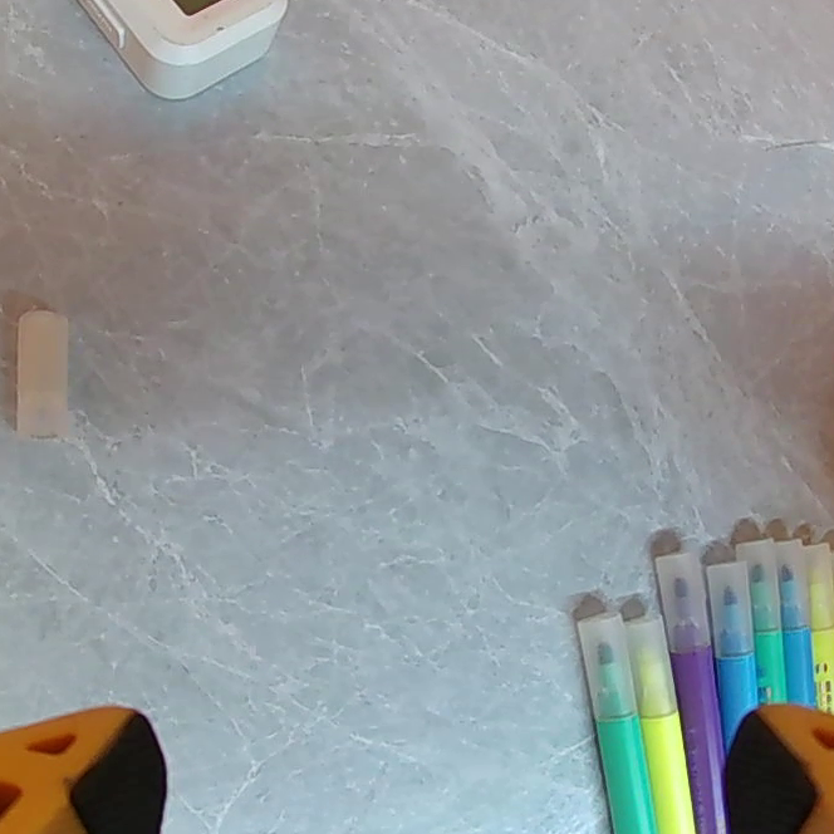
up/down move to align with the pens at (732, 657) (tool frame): 15.0 cm down
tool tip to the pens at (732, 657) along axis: 12.5 cm
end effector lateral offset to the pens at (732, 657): 12.3 cm to the right
